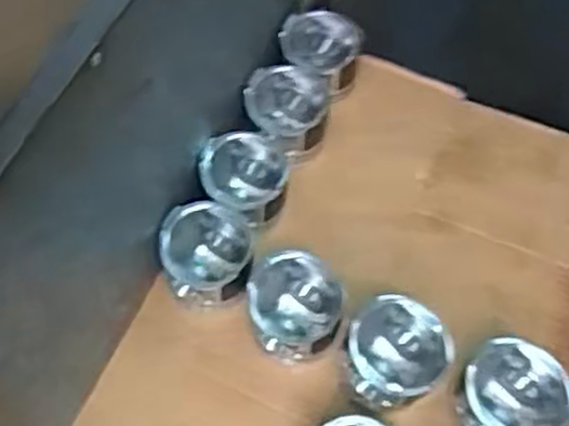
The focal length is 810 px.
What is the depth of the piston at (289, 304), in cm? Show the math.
Edges: (295, 249), (295, 360)
Physical span ≈ 9.9 cm
Span in the image = 360 - 249 = 111 px
Depth = focal length × physical span / span in the image = 810 × 9.9 / 111 = 72.2 cm
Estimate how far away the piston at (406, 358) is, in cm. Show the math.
Edges: (397, 293), (397, 407)
Physical span ≈ 9.7 cm
Span in the image = 407 - 293 = 114 px
Depth = focal length × physical span / span in the image = 810 × 9.7 / 114 = 68.9 cm
